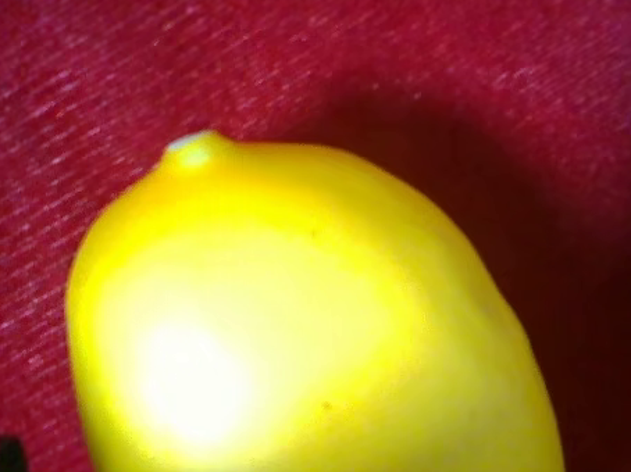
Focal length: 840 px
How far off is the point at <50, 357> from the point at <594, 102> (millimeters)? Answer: approx. 93 millimeters
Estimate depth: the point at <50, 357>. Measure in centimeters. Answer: approx. 13.2 centimeters
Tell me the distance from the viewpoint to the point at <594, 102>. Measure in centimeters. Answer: approx. 13.1 centimeters
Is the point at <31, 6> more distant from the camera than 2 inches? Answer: yes
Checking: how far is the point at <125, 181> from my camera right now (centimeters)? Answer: approx. 12.9 centimeters
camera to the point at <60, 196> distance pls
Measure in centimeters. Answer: approx. 12.8 centimeters
